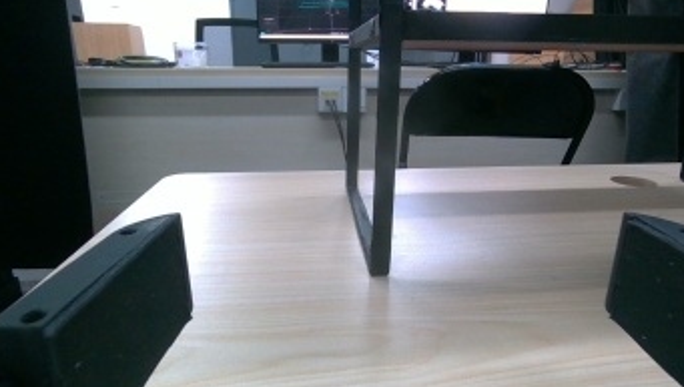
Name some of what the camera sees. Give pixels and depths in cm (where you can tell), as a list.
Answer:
- black chair [498,113]: 95.4 cm
- rack leg [378,159]

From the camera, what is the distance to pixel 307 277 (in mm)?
322

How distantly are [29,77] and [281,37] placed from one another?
928 mm

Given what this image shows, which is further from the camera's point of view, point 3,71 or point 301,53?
point 301,53

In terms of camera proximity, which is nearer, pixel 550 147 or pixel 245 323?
pixel 245 323

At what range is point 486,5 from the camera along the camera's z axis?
1.830m

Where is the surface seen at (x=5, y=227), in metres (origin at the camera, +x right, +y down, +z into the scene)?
(-0.909, 0.092, 1.195)

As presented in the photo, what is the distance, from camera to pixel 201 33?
7.350ft

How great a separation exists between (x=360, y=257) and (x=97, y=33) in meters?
3.816

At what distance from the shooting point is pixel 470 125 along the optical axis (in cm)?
96.9

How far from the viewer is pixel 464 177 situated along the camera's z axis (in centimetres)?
58.5

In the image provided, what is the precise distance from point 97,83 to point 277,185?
1137mm

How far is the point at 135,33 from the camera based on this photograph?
350.4 centimetres

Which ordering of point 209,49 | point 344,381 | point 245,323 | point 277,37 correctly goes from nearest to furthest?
point 344,381 < point 245,323 < point 277,37 < point 209,49

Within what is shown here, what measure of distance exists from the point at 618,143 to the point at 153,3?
3613mm

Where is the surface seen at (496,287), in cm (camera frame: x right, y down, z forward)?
(10.8, 6.6, 29.9)

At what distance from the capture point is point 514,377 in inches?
8.33

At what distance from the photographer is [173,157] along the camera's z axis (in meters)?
1.525
